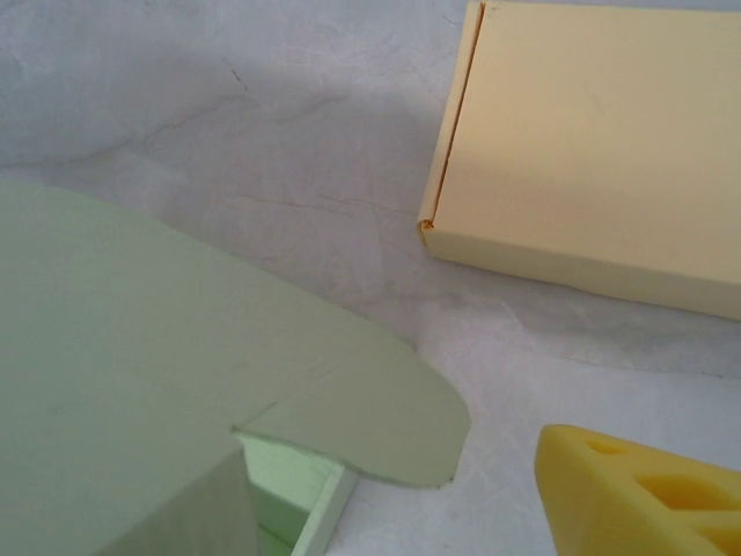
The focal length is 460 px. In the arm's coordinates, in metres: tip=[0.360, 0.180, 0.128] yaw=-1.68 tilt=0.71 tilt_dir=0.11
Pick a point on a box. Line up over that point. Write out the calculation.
Box: pixel (585, 173)
Where the gripper would land: (421, 415)
Gap right in the image: about 0.067 m
Gap up in the image: about 0.088 m
Image right, in the arm's axes = (cos(yaw), sin(yaw)) = (cos(-1.68), sin(-1.68)) = (-0.109, -0.994)
Image up, in the arm's axes = (-sin(yaw), cos(yaw)) = (0.994, -0.109)
Move = gap right * image right + gap up * image up = 0.067 * (-0.109, -0.994) + 0.088 * (0.994, -0.109) = (0.080, -0.076) m
New position = tip + move = (0.360, 0.180) + (0.080, -0.076) = (0.440, 0.104) m
Distance to move = sqrt(0.080^2 + (-0.076)^2) = 0.110 m
Already lined up (within 0.02 m)? 0.110 >= 0.02, so no
